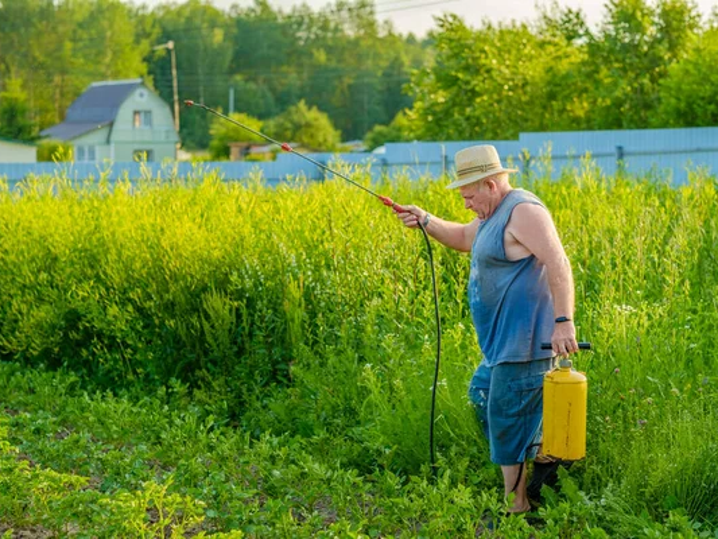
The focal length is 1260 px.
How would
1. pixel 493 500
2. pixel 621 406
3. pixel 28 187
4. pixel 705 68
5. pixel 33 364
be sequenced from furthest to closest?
pixel 705 68, pixel 28 187, pixel 33 364, pixel 621 406, pixel 493 500

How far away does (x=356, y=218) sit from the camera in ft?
28.8

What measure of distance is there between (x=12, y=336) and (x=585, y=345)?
5954mm

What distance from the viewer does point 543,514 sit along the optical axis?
503cm

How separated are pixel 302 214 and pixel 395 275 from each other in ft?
4.53

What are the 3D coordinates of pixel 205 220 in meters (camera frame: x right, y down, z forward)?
(-1.18, -0.38, 9.65)

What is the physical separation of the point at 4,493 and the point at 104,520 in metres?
0.93

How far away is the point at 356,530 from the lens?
16.7 feet

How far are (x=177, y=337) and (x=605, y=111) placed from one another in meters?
22.7

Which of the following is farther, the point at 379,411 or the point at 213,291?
the point at 213,291

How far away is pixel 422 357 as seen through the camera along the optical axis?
7.09 m

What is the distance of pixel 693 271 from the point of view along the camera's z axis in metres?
8.00

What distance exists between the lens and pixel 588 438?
5978mm

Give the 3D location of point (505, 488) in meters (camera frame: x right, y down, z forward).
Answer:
(0.66, 0.99, 5.69)

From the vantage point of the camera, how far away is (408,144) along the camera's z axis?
23.4m

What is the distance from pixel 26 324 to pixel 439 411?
4.25 metres

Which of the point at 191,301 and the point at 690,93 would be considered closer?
the point at 191,301

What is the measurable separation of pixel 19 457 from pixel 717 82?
1979cm

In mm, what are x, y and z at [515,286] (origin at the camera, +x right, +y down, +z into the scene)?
(688, 74, 5549)

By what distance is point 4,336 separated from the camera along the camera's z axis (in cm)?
1034

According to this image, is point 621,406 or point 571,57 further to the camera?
point 571,57

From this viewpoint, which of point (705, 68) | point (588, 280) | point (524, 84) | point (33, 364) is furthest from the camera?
point (524, 84)

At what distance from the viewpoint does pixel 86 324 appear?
9122mm
